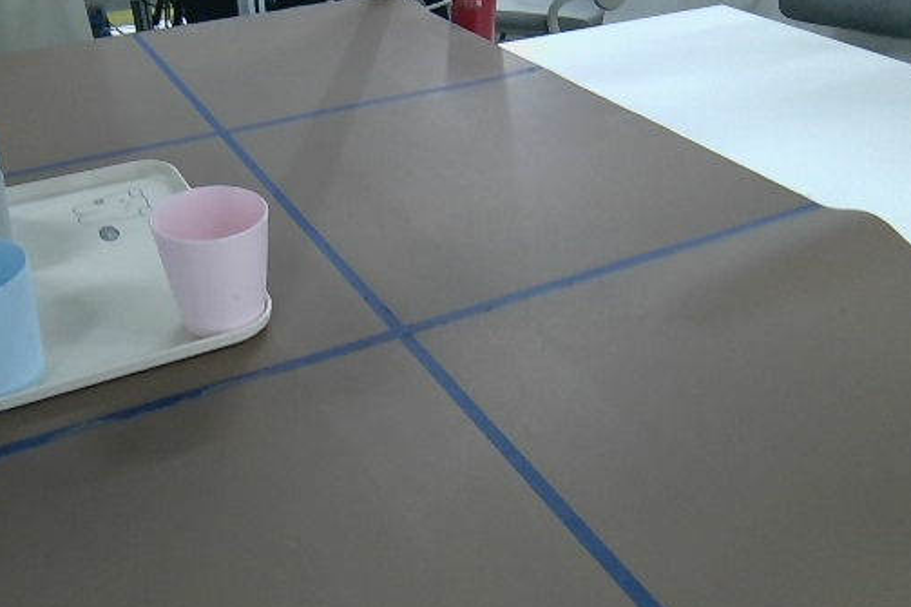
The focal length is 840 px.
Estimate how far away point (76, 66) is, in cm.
105.4
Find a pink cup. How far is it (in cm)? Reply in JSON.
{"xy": [210, 278], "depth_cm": 53.4}
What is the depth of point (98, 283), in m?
0.638
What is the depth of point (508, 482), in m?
0.461
